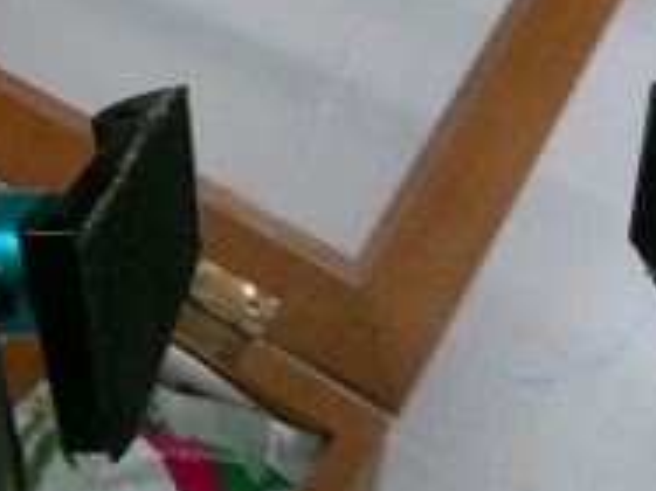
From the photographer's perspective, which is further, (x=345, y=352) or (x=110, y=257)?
(x=345, y=352)

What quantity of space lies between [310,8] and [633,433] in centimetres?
18.6

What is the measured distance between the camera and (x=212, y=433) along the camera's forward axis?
0.468 ft

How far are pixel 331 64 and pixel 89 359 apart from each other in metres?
0.20

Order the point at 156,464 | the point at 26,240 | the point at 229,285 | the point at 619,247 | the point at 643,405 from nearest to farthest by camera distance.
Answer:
the point at 26,240, the point at 156,464, the point at 229,285, the point at 643,405, the point at 619,247

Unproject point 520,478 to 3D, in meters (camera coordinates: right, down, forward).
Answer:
(0.046, 0.055, 0.186)

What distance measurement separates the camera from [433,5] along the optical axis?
0.945ft

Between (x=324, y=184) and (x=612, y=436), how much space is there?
107 mm

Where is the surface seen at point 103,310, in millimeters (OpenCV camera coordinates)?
(-23, 7, 80)

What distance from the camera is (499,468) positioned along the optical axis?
0.613 ft

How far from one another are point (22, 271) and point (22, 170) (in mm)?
100

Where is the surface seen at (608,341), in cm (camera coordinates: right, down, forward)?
(7.6, 2.6, 20.6)

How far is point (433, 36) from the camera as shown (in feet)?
0.91

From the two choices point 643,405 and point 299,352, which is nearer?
point 299,352

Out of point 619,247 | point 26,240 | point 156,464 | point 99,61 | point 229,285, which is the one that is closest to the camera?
point 26,240

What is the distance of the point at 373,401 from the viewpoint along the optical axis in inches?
5.63

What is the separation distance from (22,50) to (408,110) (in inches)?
5.42

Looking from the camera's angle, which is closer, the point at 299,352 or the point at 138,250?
the point at 138,250

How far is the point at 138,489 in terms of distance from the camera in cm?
13.3

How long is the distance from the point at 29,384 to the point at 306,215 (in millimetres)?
106

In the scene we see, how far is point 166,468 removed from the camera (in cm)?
13.7

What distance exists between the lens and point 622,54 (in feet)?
0.90

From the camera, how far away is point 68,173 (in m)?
0.17
